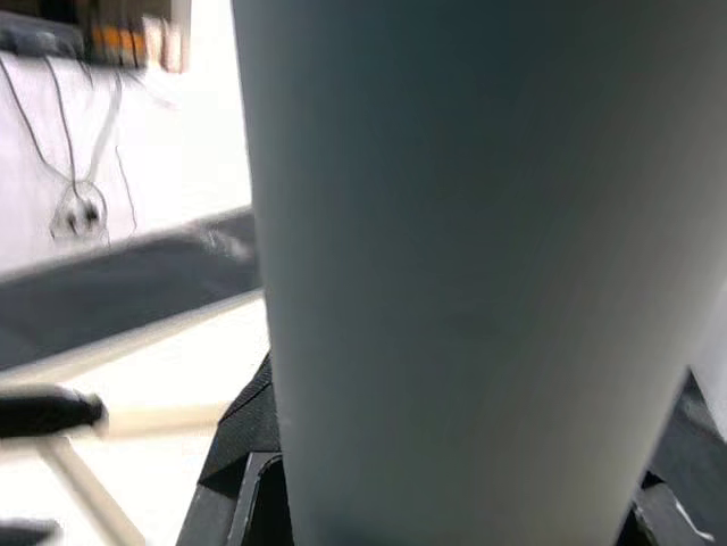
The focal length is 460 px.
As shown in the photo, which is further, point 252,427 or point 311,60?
point 252,427

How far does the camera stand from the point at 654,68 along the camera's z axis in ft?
0.122

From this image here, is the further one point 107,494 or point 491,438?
point 107,494

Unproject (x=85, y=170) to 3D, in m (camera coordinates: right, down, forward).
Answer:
(-0.525, -0.189, 0.856)

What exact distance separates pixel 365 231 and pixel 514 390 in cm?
2.3

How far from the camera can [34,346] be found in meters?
0.448

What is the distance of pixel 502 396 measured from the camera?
49 mm

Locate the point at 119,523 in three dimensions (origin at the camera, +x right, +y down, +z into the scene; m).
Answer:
(-0.165, 0.170, 0.308)

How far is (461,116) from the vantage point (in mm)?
39

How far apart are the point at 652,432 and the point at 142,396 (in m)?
0.413

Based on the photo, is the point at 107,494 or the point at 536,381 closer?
the point at 536,381

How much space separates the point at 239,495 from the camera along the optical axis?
0.204 feet

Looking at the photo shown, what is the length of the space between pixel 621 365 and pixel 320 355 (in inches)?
1.30

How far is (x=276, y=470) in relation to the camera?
65mm

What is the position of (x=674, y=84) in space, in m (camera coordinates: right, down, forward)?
(0.026, -0.015, 0.038)

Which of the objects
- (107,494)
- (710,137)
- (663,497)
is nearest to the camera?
(710,137)

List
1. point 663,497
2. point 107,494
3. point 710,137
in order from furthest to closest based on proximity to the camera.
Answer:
point 107,494
point 663,497
point 710,137

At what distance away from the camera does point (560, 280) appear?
0.143 feet

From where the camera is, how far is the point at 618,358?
0.048 m

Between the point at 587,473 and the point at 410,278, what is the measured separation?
35 mm

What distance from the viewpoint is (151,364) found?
1.378 ft

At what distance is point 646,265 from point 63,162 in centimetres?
99.4

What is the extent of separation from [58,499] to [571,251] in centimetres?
38.5
